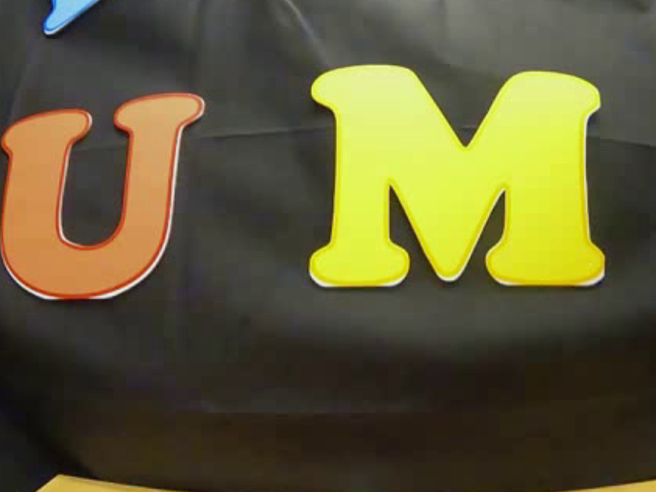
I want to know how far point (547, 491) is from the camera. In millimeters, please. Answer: approx. 560 millimeters
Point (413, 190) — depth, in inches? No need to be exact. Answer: approx. 22 inches
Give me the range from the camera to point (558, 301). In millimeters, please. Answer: approx. 541 millimeters
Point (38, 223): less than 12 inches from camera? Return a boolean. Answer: false
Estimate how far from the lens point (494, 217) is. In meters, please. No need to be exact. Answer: approx. 0.55 meters
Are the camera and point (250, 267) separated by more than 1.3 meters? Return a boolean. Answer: false
